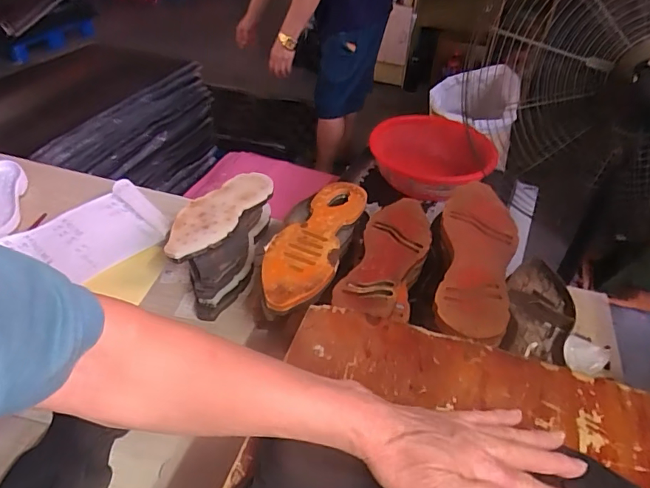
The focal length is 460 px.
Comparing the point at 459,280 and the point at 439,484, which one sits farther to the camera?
the point at 459,280

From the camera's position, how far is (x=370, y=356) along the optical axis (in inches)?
18.28

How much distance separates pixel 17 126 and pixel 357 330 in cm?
170.3

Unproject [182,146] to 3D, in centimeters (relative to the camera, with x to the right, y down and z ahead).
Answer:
(-56.4, -38.6, 181.5)

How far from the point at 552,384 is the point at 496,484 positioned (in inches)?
6.05

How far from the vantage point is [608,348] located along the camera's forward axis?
2.355ft

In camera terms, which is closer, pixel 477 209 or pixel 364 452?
pixel 364 452

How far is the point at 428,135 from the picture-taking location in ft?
5.46

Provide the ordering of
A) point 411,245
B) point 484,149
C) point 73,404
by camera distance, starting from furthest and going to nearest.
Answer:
point 484,149 → point 411,245 → point 73,404

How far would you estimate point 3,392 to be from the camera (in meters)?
0.26

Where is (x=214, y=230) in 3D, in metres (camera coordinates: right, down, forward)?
(-0.175, -0.022, 0.729)

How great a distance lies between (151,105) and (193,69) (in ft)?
0.77

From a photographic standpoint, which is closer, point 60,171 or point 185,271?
point 185,271

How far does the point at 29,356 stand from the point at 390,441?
245mm

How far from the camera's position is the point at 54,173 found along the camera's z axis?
103.2cm

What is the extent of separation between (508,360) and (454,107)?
1736 mm

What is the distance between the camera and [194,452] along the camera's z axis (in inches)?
23.00

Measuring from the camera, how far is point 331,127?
2085mm

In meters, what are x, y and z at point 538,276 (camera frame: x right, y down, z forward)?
(0.351, 0.054, 0.769)

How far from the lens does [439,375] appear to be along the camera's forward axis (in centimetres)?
45.0

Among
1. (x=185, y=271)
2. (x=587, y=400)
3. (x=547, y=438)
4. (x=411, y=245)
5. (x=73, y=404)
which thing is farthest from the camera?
(x=185, y=271)

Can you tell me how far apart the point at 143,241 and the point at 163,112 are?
1027mm

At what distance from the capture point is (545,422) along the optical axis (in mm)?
418
